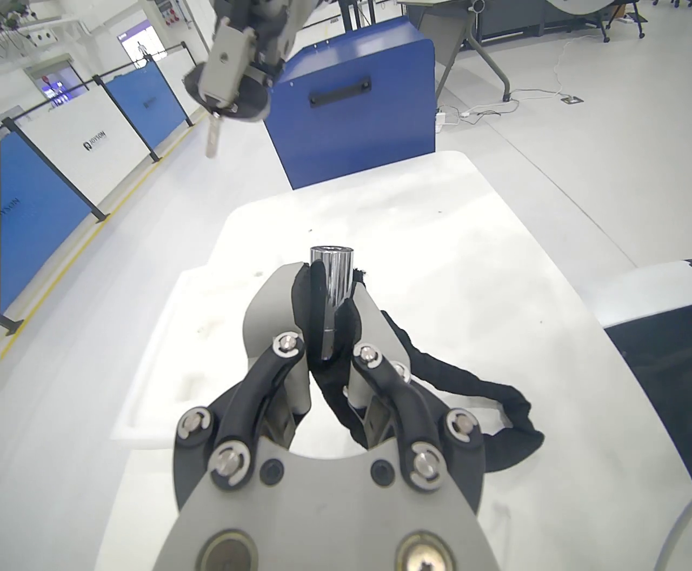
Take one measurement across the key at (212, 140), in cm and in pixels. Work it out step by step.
Physical span ≈ 3.1 cm
Edges: (210, 158), (216, 111)
Span in the image = √((216 - 210)² + (158 - 111)²) = 47 px
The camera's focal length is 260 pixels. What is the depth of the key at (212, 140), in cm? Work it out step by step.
Distance = focal length × physical span / span in the image = 260 × 3.1 / 47 = 17.1 cm
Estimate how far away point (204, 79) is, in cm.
16.1
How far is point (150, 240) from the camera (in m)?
2.102
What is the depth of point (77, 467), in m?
1.004
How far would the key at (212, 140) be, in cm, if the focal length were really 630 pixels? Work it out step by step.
Distance = focal length × physical span / span in the image = 630 × 3.1 / 47 = 41.6 cm
